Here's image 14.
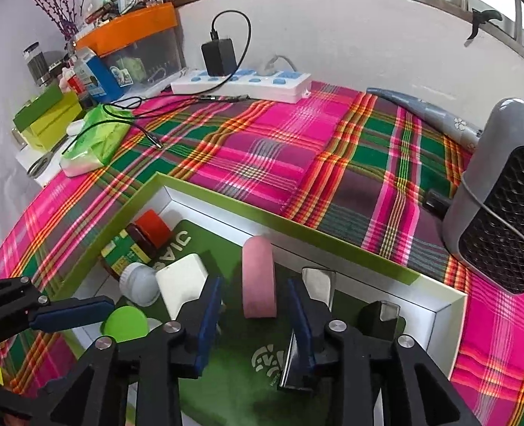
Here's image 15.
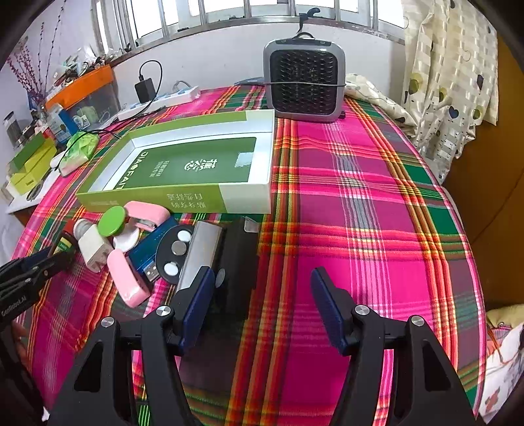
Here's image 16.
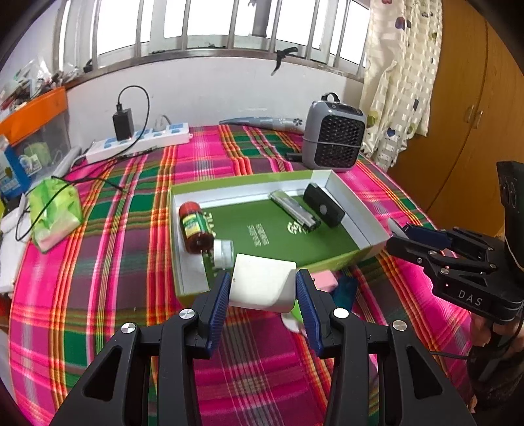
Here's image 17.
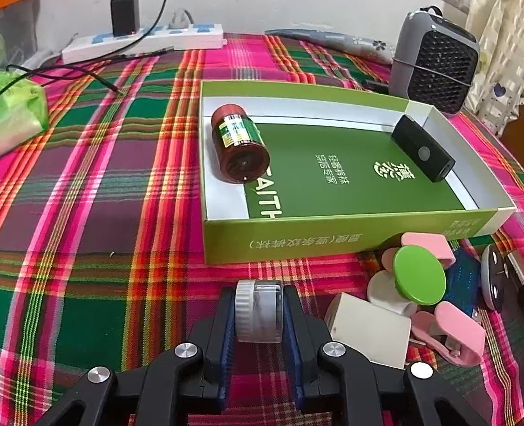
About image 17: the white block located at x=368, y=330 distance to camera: 11.1 centimeters
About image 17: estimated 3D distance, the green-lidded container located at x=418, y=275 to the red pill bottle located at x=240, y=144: 11.9 centimeters
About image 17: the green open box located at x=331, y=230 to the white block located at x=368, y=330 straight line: 5.1 centimeters
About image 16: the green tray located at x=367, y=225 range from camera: 24.6 centimeters
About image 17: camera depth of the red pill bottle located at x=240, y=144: 16.3 centimeters
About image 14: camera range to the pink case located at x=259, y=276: 12.5 centimeters
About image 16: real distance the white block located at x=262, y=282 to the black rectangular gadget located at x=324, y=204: 17.3 centimeters
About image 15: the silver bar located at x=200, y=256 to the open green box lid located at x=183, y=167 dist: 13.6 centimeters
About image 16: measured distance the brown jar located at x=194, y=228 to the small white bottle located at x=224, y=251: 3.8 centimeters
